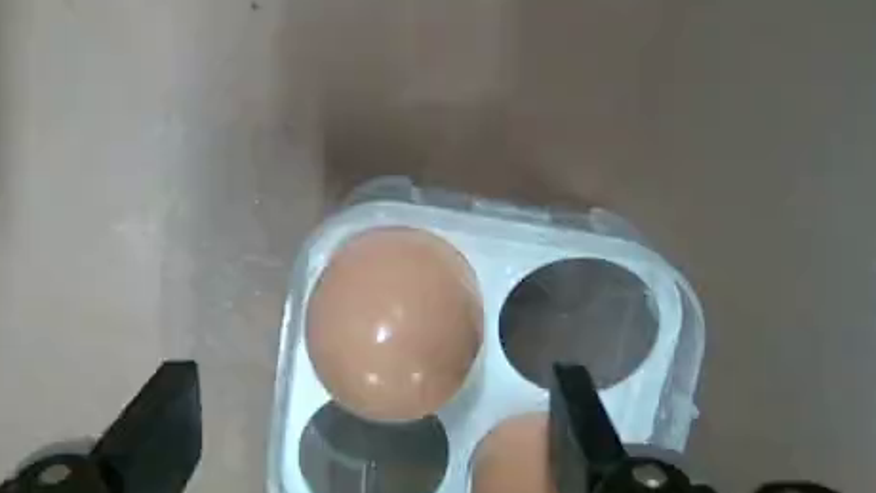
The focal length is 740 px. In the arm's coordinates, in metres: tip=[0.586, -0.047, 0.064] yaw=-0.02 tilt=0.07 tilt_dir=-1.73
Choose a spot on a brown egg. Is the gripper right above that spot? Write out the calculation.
Brown egg: at (397, 307)
Where the gripper would land: (382, 374)
Error right in the image: about 0.003 m
Error up in the image: about 0.014 m
Image right, in the arm's axes = (cos(yaw), sin(yaw)) = (cos(-0.02), sin(-0.02)) = (1.000, -0.020)
Image up, in the arm's axes = (-sin(yaw), cos(yaw)) = (0.020, 1.000)
Move = error right * image right + error up * image up = 0.003 * (1.000, -0.020) + 0.014 * (0.020, 1.000) = (0.003, 0.014) m
Target = tip + move = (0.586, -0.047) + (0.003, 0.014) = (0.589, -0.033) m
Distance to move = sqrt(0.003^2 + 0.014^2) = 0.014 m
Lined up (within 0.02 m)? 0.014 < 0.02, so yes
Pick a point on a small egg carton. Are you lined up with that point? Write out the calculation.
Small egg carton: at (362, 488)
Where the gripper would land: (382, 374)
Error right in the image: about -0.009 m
Error up in the image: about -0.055 m
Image right, in the arm's axes = (cos(yaw), sin(yaw)) = (cos(-0.02), sin(-0.02)) = (1.000, -0.020)
Image up, in the arm's axes = (-sin(yaw), cos(yaw)) = (0.020, 1.000)
Move = error right * image right + error up * image up = -0.009 * (1.000, -0.020) + (-0.055) * (0.020, 1.000) = (-0.010, -0.055) m
Target = tip + move = (0.586, -0.047) + (-0.010, -0.055) = (0.576, -0.102) m
Distance to move = sqrt((-0.010)^2 + (-0.055)^2) = 0.056 m
Lined up (within 0.02 m)? 0.056 >= 0.02, so no
